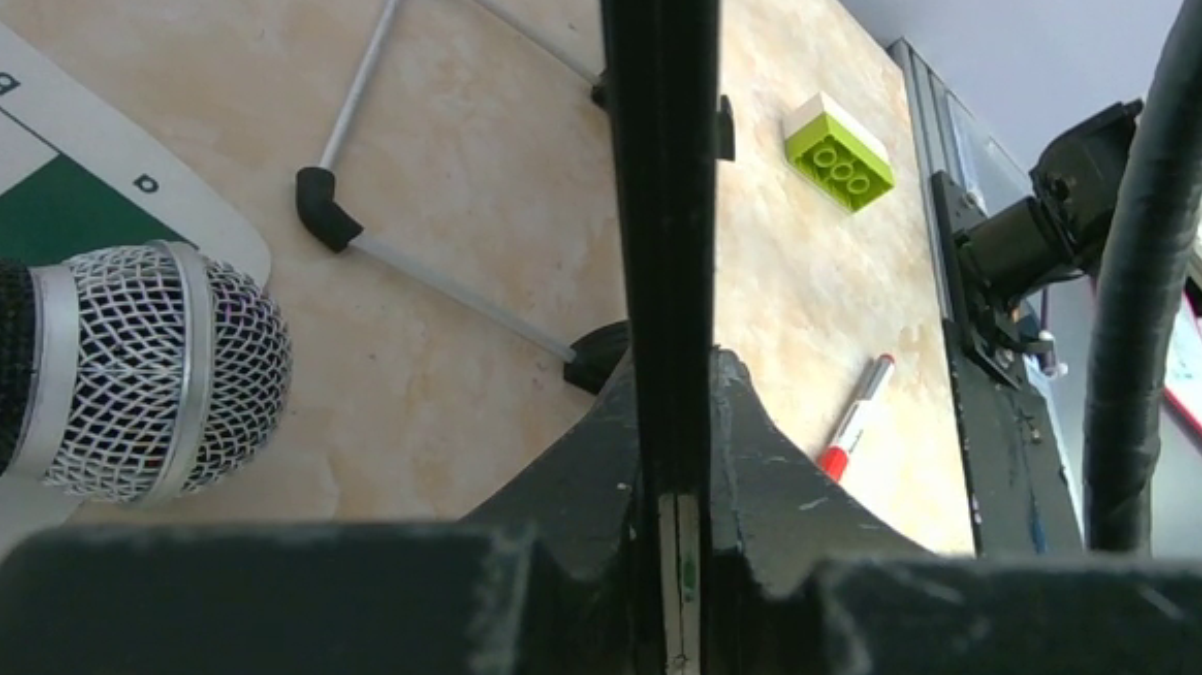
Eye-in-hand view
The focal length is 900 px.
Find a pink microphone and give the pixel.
I can't answer that: there isn't a pink microphone in the photo.
would the brick at (x=839, y=153) be more than 0.03 m across
Return a boolean.
true
Where in the image do you see the microphone, and how far from the camera (in metres)?
(x=151, y=370), 0.154 m
